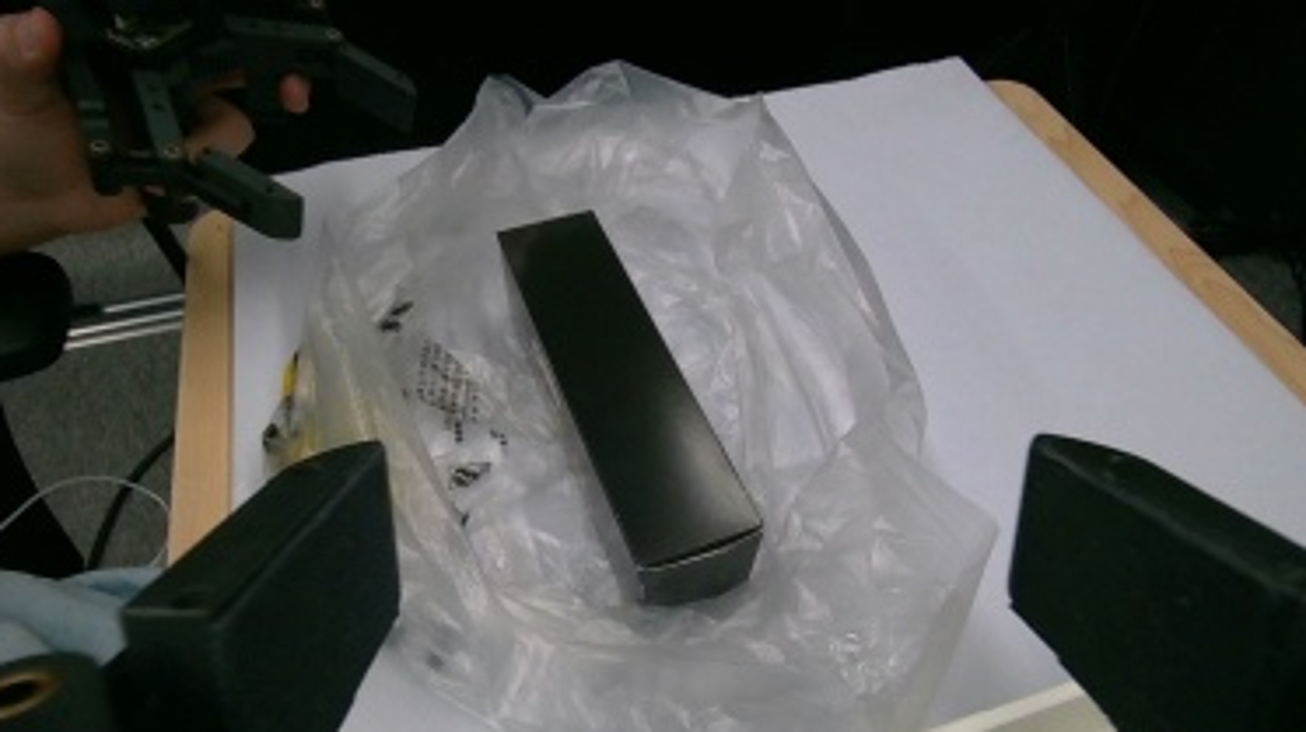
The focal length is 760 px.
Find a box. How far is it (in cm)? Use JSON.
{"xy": [624, 401], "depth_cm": 29.6}
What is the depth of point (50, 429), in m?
1.127
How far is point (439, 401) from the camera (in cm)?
34.3
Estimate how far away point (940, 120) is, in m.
0.515
